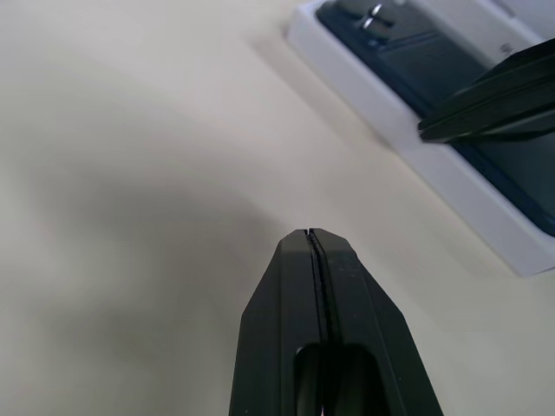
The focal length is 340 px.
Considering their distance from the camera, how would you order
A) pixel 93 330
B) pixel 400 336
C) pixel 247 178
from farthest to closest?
pixel 247 178 → pixel 93 330 → pixel 400 336

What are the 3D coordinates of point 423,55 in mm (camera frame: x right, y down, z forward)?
(74, -79, 173)

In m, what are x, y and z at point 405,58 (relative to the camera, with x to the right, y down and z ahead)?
(0.063, -0.075, 0.168)

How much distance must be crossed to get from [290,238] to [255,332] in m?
0.029

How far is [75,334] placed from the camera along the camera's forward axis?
100 mm

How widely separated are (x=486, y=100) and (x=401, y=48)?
6.0 centimetres

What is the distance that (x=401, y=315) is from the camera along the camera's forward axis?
0.064 metres

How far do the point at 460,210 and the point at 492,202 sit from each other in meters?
0.015

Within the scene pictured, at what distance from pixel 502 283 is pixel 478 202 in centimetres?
3.6

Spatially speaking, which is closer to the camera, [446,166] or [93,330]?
[93,330]

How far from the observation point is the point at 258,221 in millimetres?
128

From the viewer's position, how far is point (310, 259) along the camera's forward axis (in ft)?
0.241

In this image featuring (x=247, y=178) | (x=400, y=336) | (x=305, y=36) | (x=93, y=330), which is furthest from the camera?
(x=305, y=36)

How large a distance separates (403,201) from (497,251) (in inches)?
1.89

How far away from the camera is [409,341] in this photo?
2.38 inches

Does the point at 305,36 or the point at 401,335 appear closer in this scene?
the point at 401,335

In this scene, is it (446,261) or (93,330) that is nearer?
(93,330)

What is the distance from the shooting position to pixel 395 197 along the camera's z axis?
0.501ft

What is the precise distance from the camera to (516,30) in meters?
0.211

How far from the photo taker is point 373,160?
159mm

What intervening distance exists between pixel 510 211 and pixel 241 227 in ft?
0.368

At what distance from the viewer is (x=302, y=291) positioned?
6.6 centimetres

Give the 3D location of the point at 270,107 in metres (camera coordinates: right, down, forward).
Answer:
(-0.003, -0.047, 0.158)
